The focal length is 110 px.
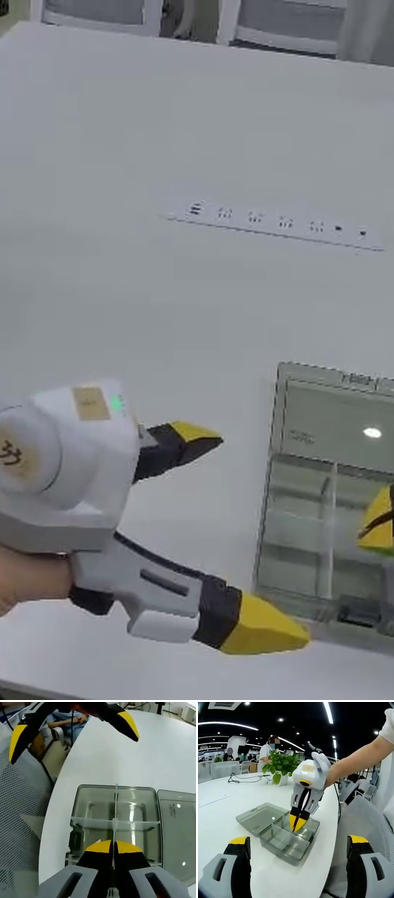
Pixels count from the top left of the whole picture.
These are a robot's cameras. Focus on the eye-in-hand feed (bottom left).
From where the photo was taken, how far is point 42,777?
20.6 centimetres

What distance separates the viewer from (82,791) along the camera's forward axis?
0.151 meters

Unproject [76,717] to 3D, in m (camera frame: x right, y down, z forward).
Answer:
(-0.250, -0.801, 0.788)

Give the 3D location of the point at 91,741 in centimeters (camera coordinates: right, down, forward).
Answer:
(-2.5, -17.3, 28.1)

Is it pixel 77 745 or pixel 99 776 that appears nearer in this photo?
pixel 99 776

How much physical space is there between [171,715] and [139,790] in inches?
182.53

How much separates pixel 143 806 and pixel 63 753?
61.43 inches

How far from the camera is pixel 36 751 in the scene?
1.269m

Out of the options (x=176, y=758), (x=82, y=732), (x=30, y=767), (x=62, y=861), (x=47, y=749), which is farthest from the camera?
(x=47, y=749)

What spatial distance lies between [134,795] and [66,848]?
0.140 metres

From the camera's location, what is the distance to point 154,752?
0.767 ft

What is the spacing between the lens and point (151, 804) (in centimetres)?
14.1

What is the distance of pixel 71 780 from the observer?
21.9cm

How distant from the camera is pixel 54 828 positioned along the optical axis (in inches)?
6.91

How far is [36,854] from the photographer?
16.3cm

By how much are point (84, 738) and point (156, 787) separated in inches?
10.54

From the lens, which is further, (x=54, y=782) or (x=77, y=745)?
(x=77, y=745)
